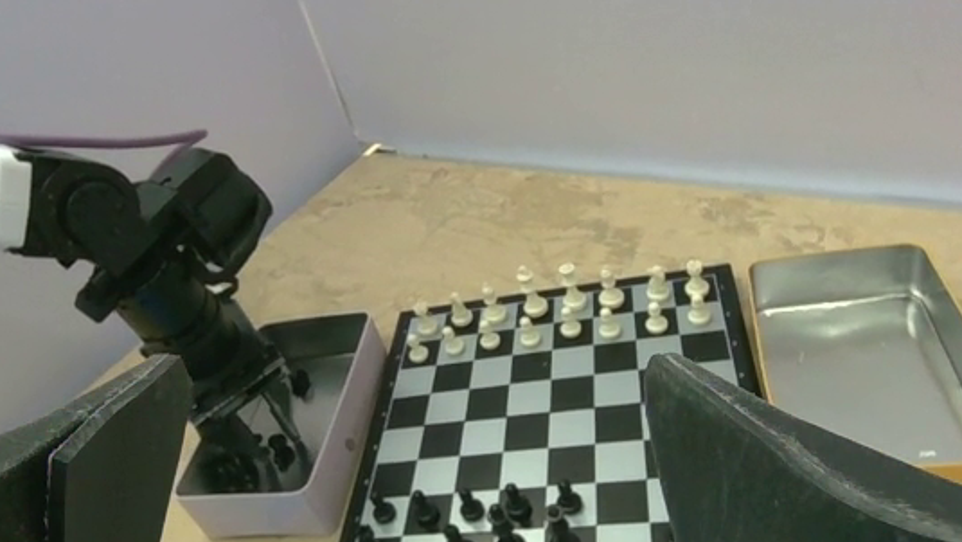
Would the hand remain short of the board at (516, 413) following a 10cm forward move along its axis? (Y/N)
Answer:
Y
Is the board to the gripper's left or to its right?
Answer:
Right.
